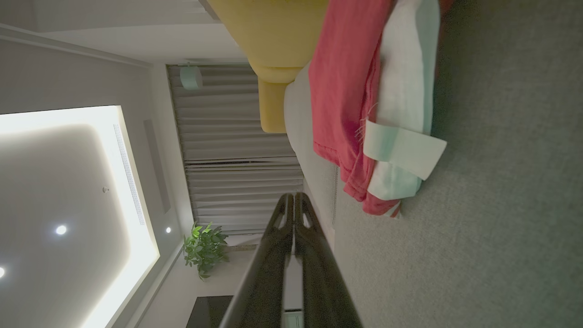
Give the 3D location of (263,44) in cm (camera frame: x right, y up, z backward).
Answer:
(-10.5, 51.8, -84.2)

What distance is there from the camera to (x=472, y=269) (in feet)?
0.420

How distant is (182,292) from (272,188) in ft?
6.823

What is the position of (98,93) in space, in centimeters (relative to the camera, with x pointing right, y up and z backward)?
(-208.9, 95.9, -234.8)

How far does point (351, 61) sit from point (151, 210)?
12.787ft

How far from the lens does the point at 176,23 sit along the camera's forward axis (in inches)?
59.85

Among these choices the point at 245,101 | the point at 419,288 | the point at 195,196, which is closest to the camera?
the point at 419,288

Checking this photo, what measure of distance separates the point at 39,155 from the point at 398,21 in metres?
2.804

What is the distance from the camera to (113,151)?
2706 mm

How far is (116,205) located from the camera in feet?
9.113

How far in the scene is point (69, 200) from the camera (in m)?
2.133

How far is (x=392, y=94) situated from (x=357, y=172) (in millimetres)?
71

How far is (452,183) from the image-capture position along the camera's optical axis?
14.1 centimetres

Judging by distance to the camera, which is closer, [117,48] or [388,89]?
[388,89]

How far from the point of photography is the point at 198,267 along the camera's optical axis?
331.9cm

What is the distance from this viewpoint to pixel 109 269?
2.579 m

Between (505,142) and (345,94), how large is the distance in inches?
3.99

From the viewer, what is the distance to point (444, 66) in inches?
5.66

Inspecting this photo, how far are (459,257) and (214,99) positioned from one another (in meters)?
3.842

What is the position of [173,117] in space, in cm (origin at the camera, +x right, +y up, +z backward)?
(-185.6, 101.5, -350.2)

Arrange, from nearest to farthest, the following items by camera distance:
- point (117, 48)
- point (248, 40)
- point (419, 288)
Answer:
point (419, 288)
point (248, 40)
point (117, 48)

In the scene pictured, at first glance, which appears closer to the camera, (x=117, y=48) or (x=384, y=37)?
(x=384, y=37)

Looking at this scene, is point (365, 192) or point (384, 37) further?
point (365, 192)
